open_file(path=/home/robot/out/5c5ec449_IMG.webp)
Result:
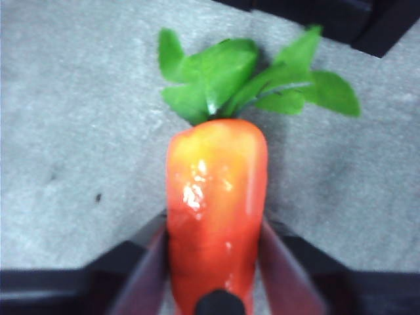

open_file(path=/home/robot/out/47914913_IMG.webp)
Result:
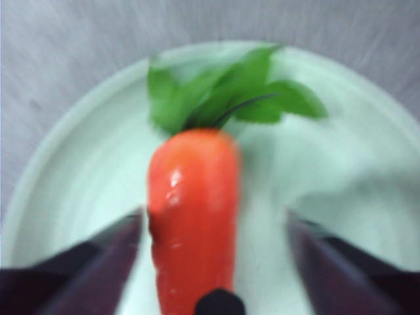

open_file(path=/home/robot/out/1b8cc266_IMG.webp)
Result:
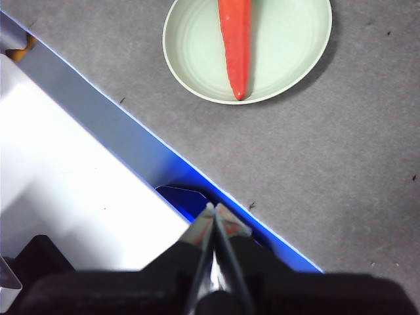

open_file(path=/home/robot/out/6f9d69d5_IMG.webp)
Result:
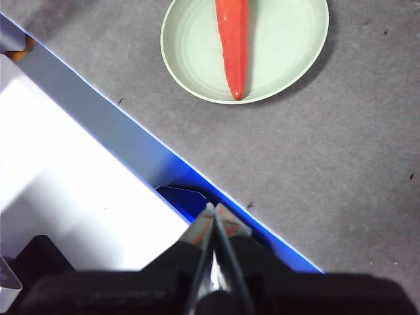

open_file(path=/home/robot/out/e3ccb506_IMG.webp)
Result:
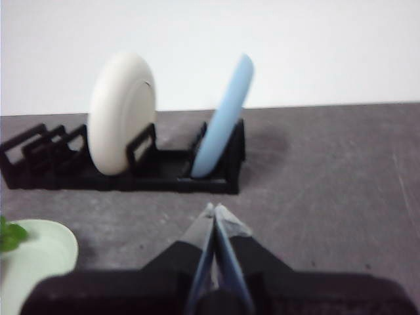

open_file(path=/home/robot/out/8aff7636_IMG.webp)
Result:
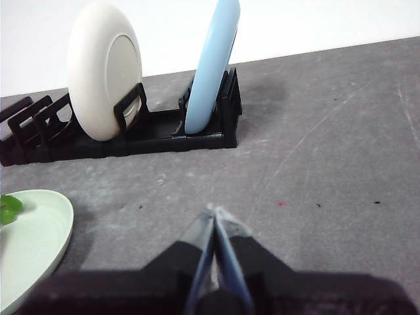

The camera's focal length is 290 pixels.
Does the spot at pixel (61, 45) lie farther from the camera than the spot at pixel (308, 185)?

yes

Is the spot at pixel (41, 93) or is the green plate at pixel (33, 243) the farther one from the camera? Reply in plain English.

The farther one is the spot at pixel (41, 93).

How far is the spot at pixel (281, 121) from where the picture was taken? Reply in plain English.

45.0 cm from the camera.

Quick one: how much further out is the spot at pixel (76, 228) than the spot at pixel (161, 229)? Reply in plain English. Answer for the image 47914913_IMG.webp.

Just about 4.8 cm.

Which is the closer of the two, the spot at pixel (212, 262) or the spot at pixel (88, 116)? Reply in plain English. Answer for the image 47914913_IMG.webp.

The spot at pixel (212, 262) is closest.

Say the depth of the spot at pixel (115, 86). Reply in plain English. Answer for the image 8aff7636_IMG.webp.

Its depth is about 41.4 cm.

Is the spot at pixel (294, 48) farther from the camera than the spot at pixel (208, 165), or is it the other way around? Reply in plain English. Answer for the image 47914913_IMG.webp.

Farther: the spot at pixel (294, 48)

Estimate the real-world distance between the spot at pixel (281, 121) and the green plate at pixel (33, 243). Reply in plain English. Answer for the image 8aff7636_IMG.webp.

It's about 35.6 cm.

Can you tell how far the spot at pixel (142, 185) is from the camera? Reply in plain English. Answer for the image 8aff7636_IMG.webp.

It's about 37.7 cm away.

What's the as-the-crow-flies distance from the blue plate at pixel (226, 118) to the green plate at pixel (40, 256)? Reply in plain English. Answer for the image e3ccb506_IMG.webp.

28.1 cm

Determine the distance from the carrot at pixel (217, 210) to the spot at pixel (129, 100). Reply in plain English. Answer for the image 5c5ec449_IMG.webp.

Approximately 8.0 cm.

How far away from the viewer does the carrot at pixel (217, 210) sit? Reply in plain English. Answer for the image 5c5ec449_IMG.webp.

About 9.9 cm from the camera.

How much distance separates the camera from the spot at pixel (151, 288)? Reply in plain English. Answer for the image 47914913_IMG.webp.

Estimated at 14.8 cm.

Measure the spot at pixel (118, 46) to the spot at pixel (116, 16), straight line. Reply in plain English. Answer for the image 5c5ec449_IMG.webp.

Approximately 1.7 cm.

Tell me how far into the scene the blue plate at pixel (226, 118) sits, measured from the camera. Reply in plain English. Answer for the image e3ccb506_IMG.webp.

Looks like 35.9 cm.

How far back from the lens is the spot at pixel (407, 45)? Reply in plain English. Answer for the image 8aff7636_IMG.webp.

Estimated at 61.8 cm.

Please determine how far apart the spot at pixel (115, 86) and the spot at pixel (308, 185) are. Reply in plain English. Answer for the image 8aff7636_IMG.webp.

That's roughly 28.8 cm.

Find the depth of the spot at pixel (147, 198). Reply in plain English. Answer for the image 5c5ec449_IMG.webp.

13.8 cm, roughly.

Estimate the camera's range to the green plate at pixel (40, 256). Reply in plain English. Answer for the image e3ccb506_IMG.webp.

It's roughly 35.9 cm from the lens.

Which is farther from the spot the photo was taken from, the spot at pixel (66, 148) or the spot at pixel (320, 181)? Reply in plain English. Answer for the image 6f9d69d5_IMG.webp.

The spot at pixel (66, 148) is further away.

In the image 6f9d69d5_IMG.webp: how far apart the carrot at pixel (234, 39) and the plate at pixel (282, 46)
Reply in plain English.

They're about 5.9 cm apart.

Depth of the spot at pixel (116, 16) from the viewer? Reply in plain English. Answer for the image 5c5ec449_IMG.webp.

It's about 15.7 cm away.

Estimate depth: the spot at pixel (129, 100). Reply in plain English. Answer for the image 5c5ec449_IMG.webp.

14.8 cm or so.

